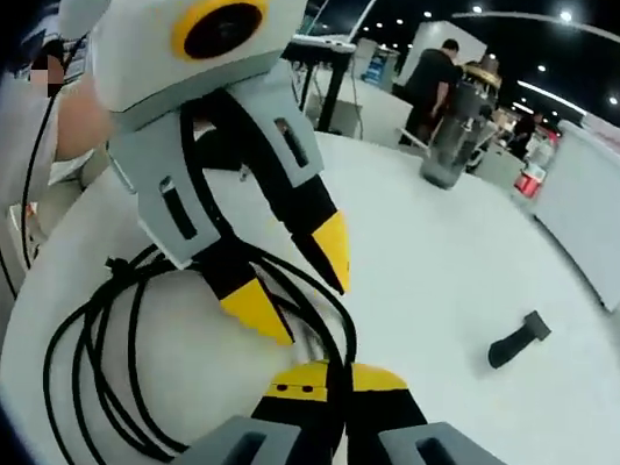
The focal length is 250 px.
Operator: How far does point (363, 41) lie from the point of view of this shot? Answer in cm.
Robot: 420.6
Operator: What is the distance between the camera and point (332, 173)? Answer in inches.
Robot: 12.1
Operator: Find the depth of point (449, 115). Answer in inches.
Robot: 12.6
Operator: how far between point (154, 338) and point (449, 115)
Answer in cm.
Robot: 45.1
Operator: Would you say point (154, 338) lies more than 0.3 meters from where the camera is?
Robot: No
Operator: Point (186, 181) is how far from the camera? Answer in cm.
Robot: 9.0
